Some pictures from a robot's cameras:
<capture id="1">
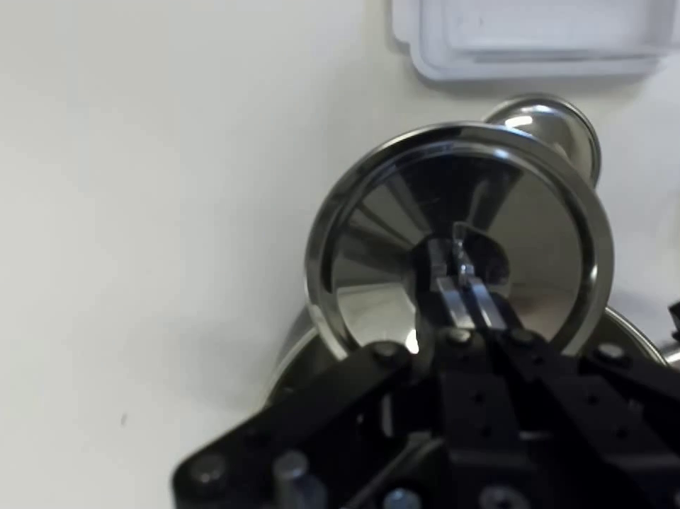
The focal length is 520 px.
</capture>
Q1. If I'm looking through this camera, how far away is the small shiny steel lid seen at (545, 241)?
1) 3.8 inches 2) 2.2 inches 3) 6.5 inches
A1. 3

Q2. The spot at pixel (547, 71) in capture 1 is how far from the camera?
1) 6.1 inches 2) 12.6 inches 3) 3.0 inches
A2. 2

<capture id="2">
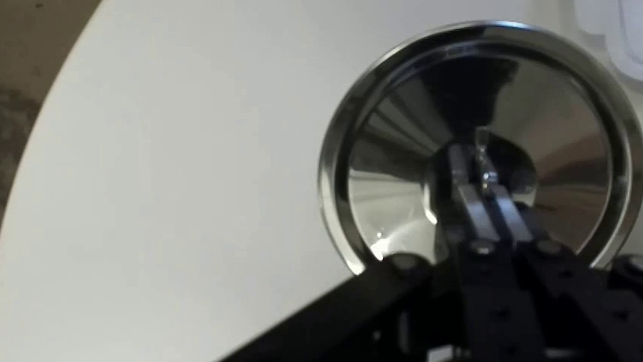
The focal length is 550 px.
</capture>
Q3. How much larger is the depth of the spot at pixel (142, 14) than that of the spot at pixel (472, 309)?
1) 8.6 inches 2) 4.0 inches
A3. 1

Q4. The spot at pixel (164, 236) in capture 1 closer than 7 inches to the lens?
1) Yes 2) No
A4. 2

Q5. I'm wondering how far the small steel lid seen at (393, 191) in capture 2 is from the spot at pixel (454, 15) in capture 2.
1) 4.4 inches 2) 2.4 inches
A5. 1

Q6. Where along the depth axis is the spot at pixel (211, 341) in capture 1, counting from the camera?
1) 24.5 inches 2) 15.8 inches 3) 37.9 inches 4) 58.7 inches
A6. 2

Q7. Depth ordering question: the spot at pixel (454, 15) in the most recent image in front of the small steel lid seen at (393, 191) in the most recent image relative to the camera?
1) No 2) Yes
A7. 1

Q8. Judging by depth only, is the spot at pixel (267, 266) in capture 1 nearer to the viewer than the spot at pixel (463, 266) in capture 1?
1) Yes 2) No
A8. 2

